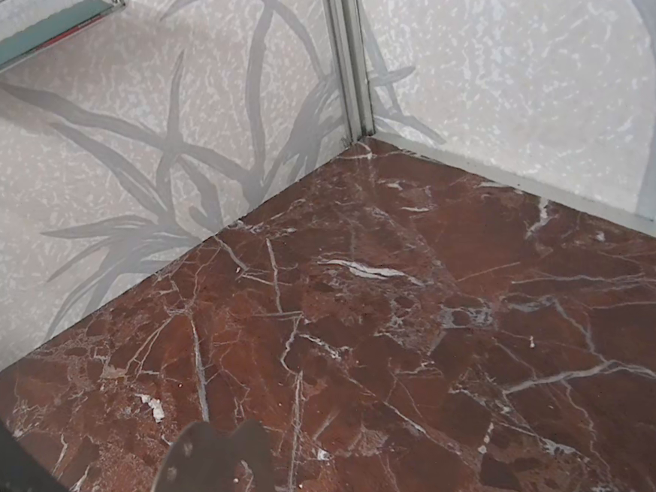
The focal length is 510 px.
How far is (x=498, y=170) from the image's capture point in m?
0.720

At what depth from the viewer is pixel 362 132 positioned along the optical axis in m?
0.894

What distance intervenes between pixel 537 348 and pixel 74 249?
56.6cm

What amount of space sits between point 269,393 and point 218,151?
1.287 feet

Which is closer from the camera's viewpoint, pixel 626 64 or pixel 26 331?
pixel 626 64

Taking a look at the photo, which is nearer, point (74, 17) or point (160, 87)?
point (74, 17)

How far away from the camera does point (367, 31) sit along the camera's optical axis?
31.63 inches

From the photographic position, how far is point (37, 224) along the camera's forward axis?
25.01 inches

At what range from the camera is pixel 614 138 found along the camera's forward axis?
628 millimetres

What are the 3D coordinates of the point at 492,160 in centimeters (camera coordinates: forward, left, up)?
(75.1, -18.8, 9.6)

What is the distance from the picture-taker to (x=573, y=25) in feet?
1.965

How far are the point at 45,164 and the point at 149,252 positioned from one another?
20.7 centimetres

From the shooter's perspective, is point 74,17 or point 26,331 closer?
point 74,17

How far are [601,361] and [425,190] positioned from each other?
287 millimetres

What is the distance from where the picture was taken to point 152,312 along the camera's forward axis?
0.639m

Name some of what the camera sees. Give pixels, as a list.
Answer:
- keyring [201, 489]

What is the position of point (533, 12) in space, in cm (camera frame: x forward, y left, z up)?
(62.2, -18.6, 21.3)

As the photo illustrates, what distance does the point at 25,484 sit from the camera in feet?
0.278
